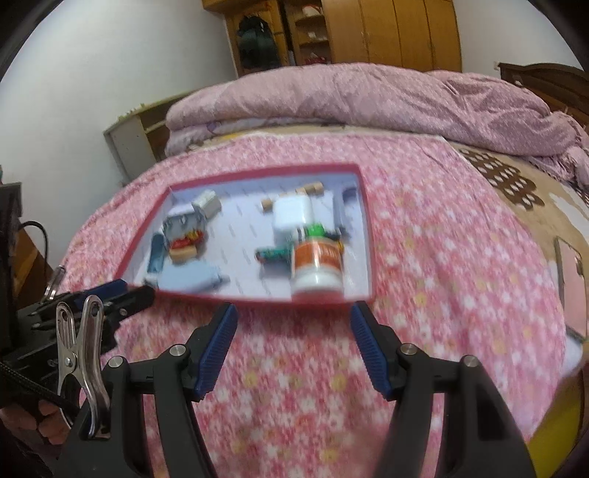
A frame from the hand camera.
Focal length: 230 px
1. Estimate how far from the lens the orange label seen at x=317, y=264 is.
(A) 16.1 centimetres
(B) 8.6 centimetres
(A) 16.1 centimetres
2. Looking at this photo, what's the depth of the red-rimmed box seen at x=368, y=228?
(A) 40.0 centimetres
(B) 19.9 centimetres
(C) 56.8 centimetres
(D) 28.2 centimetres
(B) 19.9 centimetres
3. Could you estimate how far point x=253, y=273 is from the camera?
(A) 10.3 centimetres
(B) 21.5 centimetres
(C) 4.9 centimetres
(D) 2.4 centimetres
(B) 21.5 centimetres
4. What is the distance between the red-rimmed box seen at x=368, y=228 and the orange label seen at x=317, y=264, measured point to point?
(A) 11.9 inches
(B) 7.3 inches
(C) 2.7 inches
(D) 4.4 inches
(C) 2.7 inches
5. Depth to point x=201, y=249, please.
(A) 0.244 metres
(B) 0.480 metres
(A) 0.244 metres
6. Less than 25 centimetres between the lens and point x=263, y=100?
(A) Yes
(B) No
(B) No
